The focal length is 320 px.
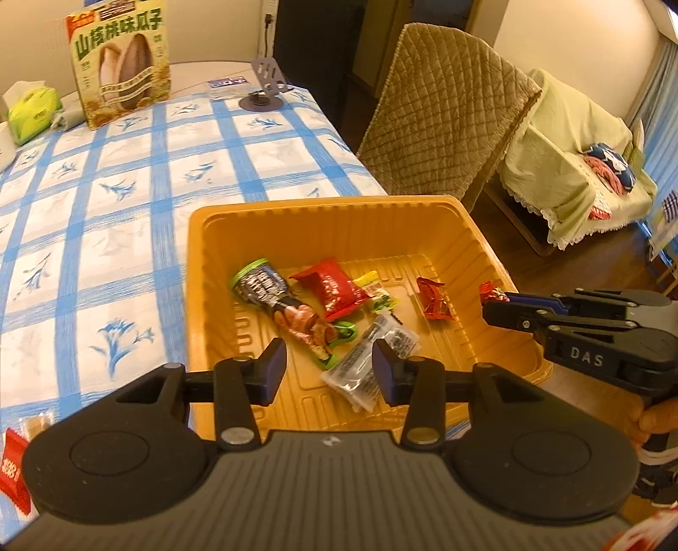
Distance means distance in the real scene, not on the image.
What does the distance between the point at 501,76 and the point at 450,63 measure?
0.158 metres

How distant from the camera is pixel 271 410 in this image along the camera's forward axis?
0.226 metres

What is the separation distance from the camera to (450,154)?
733mm

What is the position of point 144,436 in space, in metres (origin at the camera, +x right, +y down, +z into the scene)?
(-0.040, 0.036, 0.053)

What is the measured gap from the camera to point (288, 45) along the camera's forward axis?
815 mm

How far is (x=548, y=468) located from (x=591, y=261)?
2.429 metres

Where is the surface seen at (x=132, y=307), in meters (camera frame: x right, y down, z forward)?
(-0.187, 0.037, 0.255)

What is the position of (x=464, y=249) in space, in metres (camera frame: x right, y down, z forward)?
(0.139, -0.020, 0.308)

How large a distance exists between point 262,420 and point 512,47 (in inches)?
83.36

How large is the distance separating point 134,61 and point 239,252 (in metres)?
0.480

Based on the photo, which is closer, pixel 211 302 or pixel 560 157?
pixel 211 302

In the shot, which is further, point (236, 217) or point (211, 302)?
point (236, 217)

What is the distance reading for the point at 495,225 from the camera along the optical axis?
1.668 meters

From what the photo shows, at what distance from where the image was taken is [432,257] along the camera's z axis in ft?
1.138

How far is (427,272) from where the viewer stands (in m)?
0.340

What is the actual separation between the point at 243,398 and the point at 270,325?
0.652 feet

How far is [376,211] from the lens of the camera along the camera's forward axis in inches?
11.92

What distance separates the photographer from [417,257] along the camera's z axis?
0.350 meters

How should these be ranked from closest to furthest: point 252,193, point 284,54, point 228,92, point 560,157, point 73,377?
point 73,377, point 252,193, point 228,92, point 284,54, point 560,157

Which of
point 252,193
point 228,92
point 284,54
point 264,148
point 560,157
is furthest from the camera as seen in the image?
point 560,157

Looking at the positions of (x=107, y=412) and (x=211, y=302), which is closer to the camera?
(x=107, y=412)

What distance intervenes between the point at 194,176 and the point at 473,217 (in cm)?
163.8

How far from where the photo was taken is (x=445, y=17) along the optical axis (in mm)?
1919
